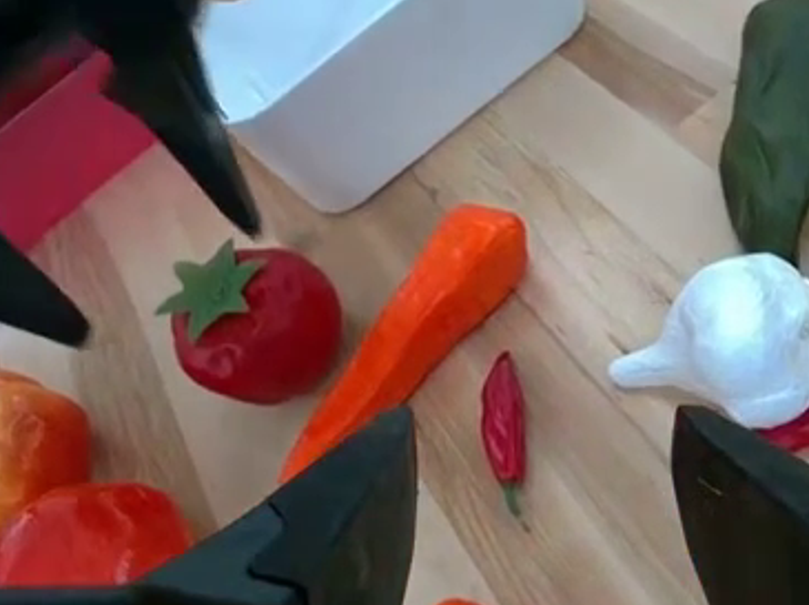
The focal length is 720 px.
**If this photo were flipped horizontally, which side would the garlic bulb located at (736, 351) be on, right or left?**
left

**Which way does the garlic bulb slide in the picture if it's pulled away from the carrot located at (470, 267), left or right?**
right

